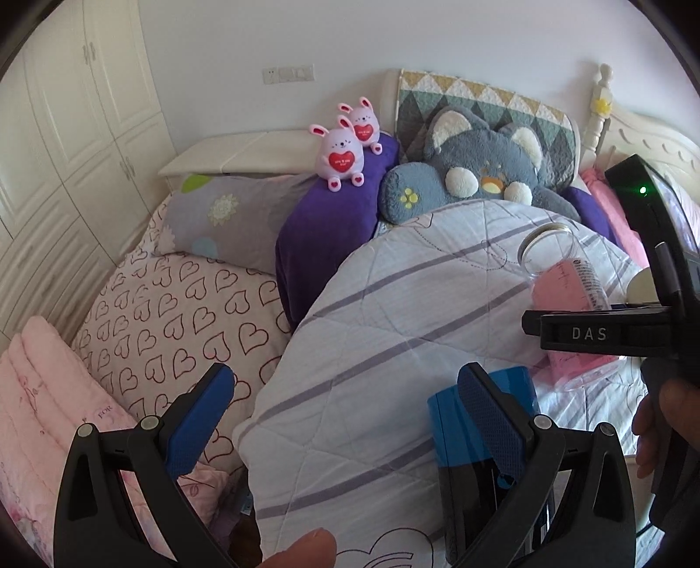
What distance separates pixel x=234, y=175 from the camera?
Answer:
Pixel x=234, y=175 sits about 0.957 m away.
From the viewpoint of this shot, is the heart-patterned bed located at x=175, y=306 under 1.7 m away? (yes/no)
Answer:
yes
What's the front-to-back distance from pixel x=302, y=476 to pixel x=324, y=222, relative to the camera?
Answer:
Approximately 0.378 m.
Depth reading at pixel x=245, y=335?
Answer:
About 0.675 m.
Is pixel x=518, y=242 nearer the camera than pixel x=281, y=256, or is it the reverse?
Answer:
Pixel x=518, y=242 is the nearer one.
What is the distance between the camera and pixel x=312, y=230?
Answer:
The camera is 0.505 m from pixel x=312, y=230.
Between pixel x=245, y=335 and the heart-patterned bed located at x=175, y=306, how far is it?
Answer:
0.294 m or so.
